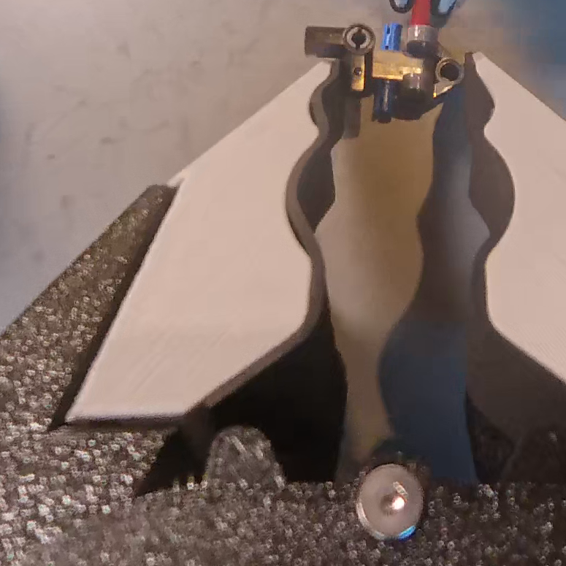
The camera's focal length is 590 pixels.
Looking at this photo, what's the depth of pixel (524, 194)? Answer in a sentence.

Seen from the camera, pixel (524, 194) lies at a depth of 9 centimetres.

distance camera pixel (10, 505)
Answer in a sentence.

The camera is separated from pixel (10, 505) by 7 centimetres.

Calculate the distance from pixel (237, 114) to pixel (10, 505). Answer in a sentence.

The distance separating pixel (237, 114) and pixel (10, 505) is roughly 10 centimetres.

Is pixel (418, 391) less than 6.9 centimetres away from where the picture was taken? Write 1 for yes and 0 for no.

0

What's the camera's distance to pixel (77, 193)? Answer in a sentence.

The camera sees pixel (77, 193) at a depth of 16 centimetres.

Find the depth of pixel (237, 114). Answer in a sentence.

Pixel (237, 114) sits 15 centimetres from the camera.

